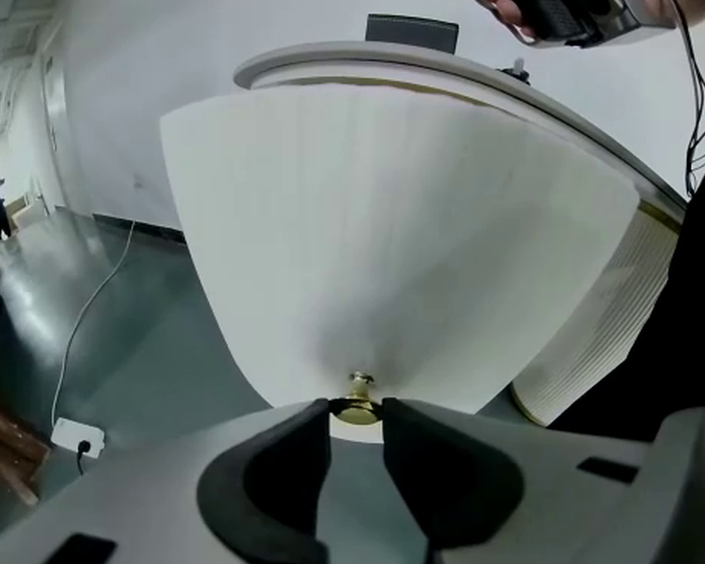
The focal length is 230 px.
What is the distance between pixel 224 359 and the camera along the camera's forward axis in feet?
2.38

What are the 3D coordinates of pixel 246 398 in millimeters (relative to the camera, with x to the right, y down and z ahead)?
(-335, 368, 645)

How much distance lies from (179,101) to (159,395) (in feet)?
4.04

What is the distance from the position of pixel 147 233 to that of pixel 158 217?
0.790 ft

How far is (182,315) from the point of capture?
0.84 meters

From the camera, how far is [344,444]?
23.69 inches

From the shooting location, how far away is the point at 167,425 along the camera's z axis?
1.666ft

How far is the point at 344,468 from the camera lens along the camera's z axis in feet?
1.80

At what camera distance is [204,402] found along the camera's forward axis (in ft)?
1.96

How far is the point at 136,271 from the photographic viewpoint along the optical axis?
1.01 m

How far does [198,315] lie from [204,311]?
0.03 metres

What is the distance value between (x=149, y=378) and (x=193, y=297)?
0.42 m

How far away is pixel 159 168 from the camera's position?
1.00 meters

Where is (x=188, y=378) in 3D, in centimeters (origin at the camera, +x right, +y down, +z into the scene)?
(-55.2, 32.3, 64.5)
